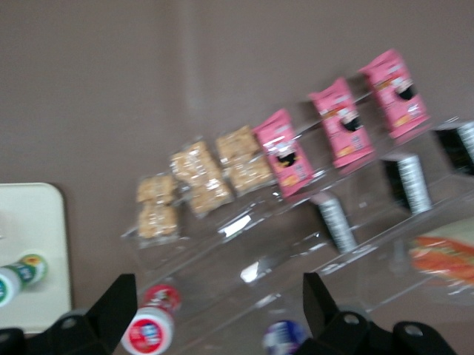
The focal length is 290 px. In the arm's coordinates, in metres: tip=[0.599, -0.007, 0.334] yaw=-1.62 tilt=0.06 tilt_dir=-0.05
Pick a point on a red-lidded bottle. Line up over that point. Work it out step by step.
Red-lidded bottle: pixel (151, 329)
Spot straight below the gripper: (235, 197)
Gap right in the image: about -0.099 m
Gap up in the image: about -0.138 m
Image right, in the arm's axes = (cos(yaw), sin(yaw)) = (cos(-1.62), sin(-1.62)) = (-0.049, -0.999)
Image up, in the arm's axes = (-sin(yaw), cos(yaw)) = (0.999, -0.049)
Move = gap right * image right + gap up * image up = -0.099 * (-0.049, -0.999) + (-0.138) * (0.999, -0.049) = (-0.133, 0.106) m
Target = tip + move = (0.599, -0.007) + (-0.133, 0.106) = (0.466, 0.099) m
Length of the move = sqrt((-0.133)^2 + 0.106^2) = 0.170 m
Lined up before the move (within 0.02 m)? 0.170 >= 0.02, so no
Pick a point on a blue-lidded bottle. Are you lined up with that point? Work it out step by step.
Blue-lidded bottle: pixel (284, 337)
Spot straight below the gripper: (235, 197)
Gap right in the image: about 0.057 m
Gap up in the image: about -0.145 m
Image right, in the arm's axes = (cos(yaw), sin(yaw)) = (cos(-1.62), sin(-1.62)) = (-0.049, -0.999)
Image up, in the arm's axes = (-sin(yaw), cos(yaw)) = (0.999, -0.049)
Move = gap right * image right + gap up * image up = 0.057 * (-0.049, -0.999) + (-0.145) * (0.999, -0.049) = (-0.148, -0.050) m
Target = tip + move = (0.599, -0.007) + (-0.148, -0.050) = (0.451, -0.057) m
Length of the move = sqrt((-0.148)^2 + (-0.050)^2) = 0.156 m
Lined up (within 0.02 m)? 0.156 >= 0.02, so no
